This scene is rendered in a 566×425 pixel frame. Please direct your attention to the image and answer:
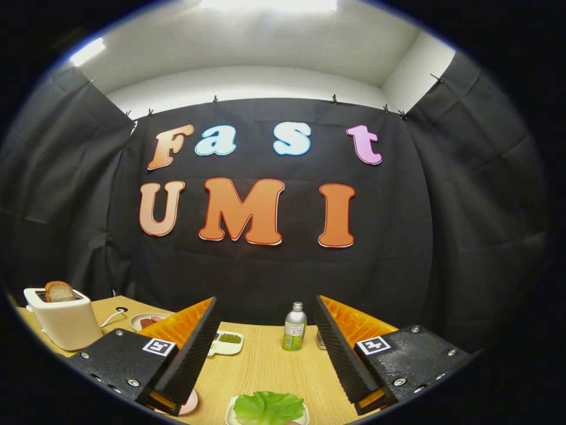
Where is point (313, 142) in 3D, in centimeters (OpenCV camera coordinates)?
(17.2, -44.4, 100.4)

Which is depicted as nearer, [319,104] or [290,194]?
[290,194]

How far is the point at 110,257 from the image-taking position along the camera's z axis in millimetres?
842

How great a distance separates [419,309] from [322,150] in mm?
1148

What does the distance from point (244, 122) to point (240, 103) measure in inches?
10.01

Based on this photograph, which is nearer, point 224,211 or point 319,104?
point 224,211

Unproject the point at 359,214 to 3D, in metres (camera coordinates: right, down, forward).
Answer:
(0.372, 0.009, 0.886)

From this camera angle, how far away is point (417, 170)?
0.958 m

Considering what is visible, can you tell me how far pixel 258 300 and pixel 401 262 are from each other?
0.728 meters

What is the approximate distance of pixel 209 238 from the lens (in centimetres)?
86.4

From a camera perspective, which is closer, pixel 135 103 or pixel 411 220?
pixel 411 220

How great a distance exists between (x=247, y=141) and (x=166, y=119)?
0.787m

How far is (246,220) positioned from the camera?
88.1 centimetres

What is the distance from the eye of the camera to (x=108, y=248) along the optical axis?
2.791 feet

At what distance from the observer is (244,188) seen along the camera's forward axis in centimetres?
93.5

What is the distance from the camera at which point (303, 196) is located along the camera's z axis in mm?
910

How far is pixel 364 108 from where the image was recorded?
111.5 centimetres

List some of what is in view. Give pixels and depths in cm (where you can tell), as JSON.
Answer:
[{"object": "white tray", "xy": [231, 416]}, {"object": "silver cap", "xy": [298, 306], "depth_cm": 48.9}, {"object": "white toaster", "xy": [63, 321]}, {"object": "pink plate", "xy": [189, 402]}, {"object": "wooden table", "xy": [263, 366]}]
